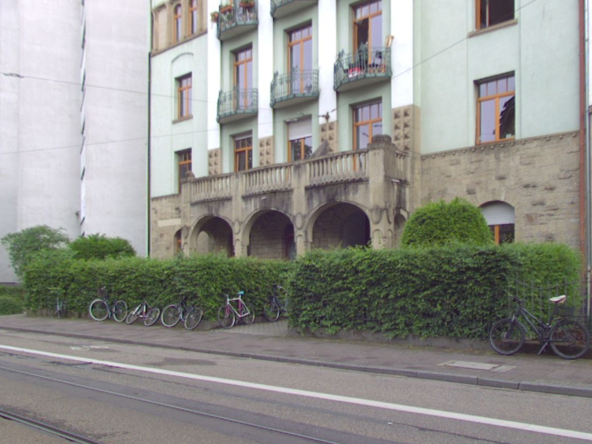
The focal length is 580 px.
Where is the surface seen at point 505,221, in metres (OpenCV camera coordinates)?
(6.21, 0.00, 17.25)

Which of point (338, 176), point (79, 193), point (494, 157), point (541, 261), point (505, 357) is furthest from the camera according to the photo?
point (79, 193)

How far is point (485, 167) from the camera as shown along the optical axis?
17526 millimetres

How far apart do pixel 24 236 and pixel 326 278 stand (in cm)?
2734

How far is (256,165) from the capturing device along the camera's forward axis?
77.2 feet

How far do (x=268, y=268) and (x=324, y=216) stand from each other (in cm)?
355

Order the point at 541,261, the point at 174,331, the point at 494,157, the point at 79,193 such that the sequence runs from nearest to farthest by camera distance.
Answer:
the point at 541,261
the point at 174,331
the point at 494,157
the point at 79,193

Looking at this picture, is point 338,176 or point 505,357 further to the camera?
point 338,176

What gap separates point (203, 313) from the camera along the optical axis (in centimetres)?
1632

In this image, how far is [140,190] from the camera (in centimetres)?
3459

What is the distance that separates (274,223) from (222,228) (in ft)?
9.83

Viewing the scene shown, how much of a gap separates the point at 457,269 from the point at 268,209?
403 inches

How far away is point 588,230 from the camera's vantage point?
50.6 ft

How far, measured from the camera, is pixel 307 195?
19.4 m

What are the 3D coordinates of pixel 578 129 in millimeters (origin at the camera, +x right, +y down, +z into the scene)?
(7632, -2400, 15908)

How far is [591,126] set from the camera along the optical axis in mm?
15529

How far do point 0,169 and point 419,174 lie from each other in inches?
1396

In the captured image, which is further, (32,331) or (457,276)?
(32,331)

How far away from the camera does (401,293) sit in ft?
40.7

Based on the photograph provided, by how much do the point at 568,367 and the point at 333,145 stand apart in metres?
13.2

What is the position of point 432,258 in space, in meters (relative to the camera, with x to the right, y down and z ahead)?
(2.78, 0.74, 11.85)

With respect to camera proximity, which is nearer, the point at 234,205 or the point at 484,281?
the point at 484,281

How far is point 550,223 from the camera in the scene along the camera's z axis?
1620cm
